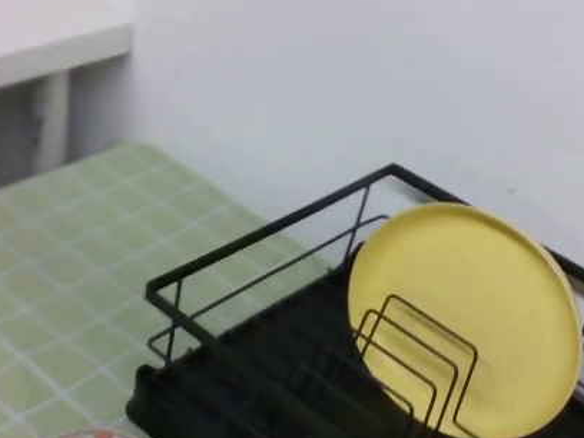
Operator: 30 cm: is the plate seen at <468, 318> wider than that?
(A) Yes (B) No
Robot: B
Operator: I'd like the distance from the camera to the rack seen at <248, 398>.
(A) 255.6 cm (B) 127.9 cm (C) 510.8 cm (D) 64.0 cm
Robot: D
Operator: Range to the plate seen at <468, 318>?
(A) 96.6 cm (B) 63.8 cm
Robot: B
